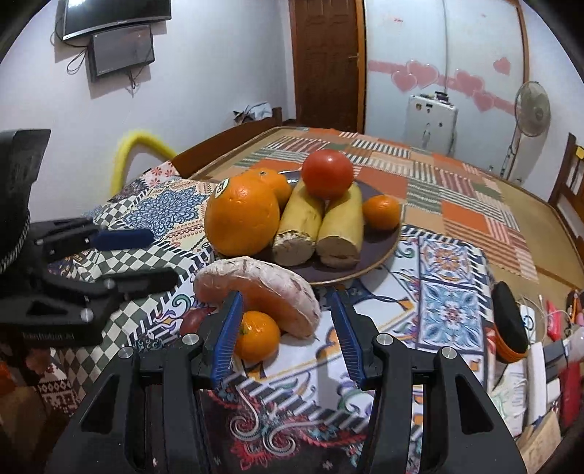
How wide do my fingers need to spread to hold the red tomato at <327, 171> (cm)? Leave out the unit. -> 4.8
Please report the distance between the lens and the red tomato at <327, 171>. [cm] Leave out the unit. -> 18.8
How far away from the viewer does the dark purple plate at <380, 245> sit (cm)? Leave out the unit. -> 19.0
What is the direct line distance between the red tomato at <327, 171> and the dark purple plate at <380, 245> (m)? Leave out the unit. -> 0.080
